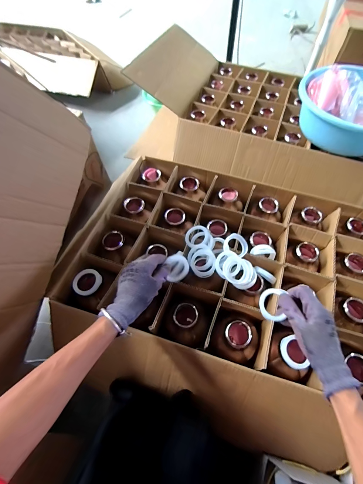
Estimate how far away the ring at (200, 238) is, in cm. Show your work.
Edges: (184, 237), (212, 237)
Actual size ~ 6.5 cm
Size in the image = 212 - 184 = 28 px
Focal length ~ 230 px
Depth = focal length * actual size / size in the image = 230 * 6.5 / 28 = 53.4 cm
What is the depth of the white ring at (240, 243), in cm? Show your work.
Edges: (224, 240), (248, 249)
Actual size ~ 6.0 cm
Size in the image = sqrt((248 - 224)**2 + (249 - 240)**2) = 26 px
Depth = focal length * actual size / size in the image = 230 * 6.0 / 26 = 53.1 cm
